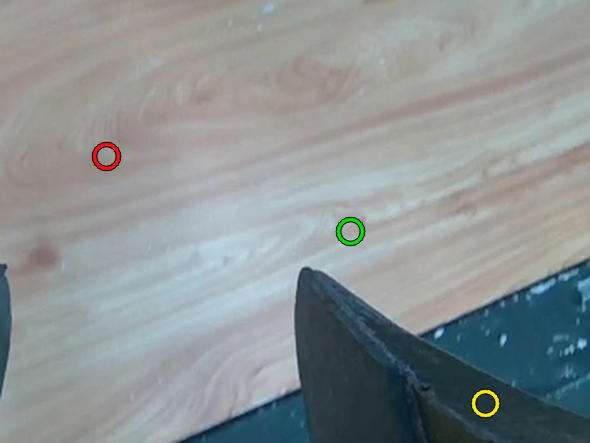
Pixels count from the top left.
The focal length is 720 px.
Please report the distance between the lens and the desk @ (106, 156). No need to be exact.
381 mm, roughly.

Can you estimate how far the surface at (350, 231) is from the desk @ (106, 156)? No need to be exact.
Estimated: 149 mm.

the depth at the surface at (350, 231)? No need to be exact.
Estimated at 437 mm.

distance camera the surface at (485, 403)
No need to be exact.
Approximately 90 mm.

